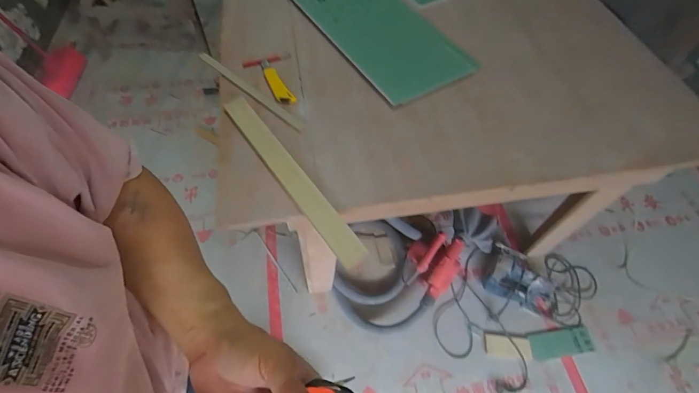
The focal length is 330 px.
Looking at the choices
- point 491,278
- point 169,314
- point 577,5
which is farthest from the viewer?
point 491,278

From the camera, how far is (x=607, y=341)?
122.3 cm

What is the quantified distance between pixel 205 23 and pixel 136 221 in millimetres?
1967

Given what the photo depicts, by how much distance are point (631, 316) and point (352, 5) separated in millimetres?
1586

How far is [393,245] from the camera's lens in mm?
1419

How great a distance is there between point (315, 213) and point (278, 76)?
1.339 feet

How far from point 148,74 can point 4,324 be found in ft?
6.99

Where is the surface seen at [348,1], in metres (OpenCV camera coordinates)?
(-0.002, -0.602, 1.013)

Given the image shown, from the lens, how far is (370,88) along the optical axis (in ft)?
2.66

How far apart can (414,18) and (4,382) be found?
1089mm

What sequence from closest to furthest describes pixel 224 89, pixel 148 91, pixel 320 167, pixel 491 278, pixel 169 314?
pixel 169 314
pixel 320 167
pixel 224 89
pixel 491 278
pixel 148 91

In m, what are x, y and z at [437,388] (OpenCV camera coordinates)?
(0.308, 0.670, 1.143)

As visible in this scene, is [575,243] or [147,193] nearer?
[147,193]

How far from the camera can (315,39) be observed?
3.064 feet

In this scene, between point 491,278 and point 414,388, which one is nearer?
point 414,388

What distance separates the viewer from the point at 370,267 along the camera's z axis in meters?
1.39

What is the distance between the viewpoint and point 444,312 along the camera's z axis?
4.198ft

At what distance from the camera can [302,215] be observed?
25.04 inches

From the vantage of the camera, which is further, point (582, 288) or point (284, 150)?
point (582, 288)

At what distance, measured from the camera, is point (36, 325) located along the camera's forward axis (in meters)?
0.19

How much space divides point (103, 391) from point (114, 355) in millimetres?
24

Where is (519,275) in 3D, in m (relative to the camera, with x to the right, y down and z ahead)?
(0.688, 0.318, 1.328)

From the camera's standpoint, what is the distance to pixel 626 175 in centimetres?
74.5
